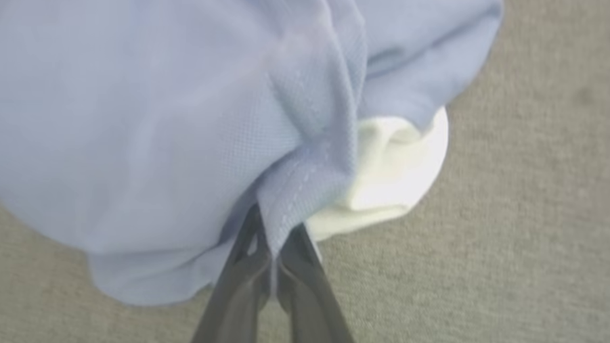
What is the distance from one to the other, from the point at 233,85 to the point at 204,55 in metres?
0.02

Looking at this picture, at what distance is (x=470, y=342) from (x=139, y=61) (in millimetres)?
159

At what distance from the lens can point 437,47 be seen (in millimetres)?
130

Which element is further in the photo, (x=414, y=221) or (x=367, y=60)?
(x=414, y=221)

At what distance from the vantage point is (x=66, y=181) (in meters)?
0.10

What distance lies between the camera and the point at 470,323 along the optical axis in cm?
13.5

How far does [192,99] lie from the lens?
101 mm

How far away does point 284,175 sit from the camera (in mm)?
99

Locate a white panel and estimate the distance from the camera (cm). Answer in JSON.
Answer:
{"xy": [388, 170], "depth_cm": 13.2}

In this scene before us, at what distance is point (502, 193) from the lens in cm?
14.7

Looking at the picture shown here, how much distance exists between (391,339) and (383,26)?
11.6 centimetres

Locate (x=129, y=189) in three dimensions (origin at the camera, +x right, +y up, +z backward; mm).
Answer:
(-55, -5, -98)

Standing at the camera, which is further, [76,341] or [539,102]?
[539,102]

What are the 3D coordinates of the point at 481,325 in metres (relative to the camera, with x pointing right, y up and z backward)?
(0.067, -0.060, -0.135)

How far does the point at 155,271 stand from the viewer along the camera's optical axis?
121 millimetres

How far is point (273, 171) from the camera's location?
101 mm

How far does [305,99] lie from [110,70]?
2.57 inches
